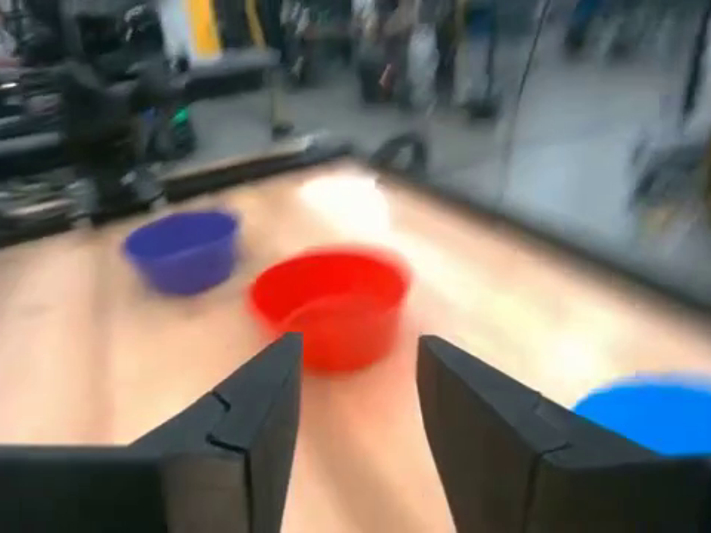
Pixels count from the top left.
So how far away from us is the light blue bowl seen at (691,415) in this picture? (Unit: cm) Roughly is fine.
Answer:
About 24cm from the camera.
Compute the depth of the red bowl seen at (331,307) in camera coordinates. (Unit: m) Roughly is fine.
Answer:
The camera is 0.40m from the red bowl seen at (331,307).
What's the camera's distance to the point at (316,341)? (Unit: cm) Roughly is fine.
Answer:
34cm, roughly.
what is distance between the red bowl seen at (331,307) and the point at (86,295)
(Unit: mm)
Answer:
I get 271mm.
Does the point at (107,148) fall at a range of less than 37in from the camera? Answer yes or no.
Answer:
yes
